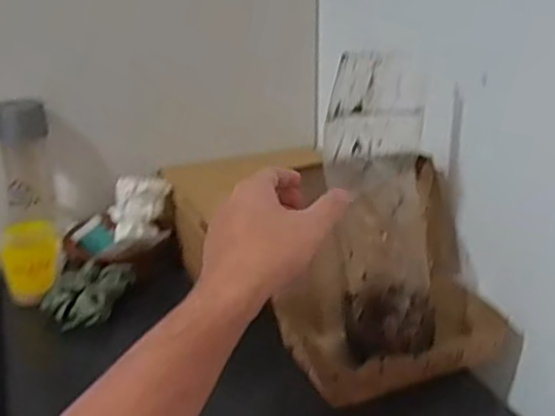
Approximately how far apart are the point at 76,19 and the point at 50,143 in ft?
0.679

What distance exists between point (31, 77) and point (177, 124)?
250 millimetres

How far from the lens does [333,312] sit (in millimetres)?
708

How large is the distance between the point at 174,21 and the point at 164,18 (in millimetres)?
17

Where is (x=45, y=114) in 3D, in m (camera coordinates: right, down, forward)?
(-0.277, -0.112, 0.789)

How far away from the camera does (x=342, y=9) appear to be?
85.4cm

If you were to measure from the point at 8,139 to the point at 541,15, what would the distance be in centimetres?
62.5

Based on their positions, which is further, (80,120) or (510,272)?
(80,120)

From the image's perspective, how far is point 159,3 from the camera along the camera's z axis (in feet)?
3.218

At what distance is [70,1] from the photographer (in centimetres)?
89.0

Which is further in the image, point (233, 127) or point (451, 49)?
point (233, 127)

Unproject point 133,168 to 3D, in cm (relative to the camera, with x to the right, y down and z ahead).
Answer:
(-23.0, -6.4, 105.5)

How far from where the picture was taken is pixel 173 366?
382 millimetres

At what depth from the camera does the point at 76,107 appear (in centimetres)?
96.1

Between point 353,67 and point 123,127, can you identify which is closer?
point 353,67

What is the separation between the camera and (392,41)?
821mm

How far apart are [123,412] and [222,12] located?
78.9cm

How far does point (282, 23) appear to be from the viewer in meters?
1.076

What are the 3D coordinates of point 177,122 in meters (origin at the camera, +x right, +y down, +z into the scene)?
(-0.162, -0.138, 1.070)

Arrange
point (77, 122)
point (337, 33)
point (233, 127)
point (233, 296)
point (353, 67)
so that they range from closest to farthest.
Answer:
1. point (233, 296)
2. point (353, 67)
3. point (337, 33)
4. point (77, 122)
5. point (233, 127)

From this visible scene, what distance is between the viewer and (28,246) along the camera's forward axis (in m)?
0.757

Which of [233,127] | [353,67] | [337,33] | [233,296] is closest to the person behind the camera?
[233,296]

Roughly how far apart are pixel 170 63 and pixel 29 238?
0.394 m
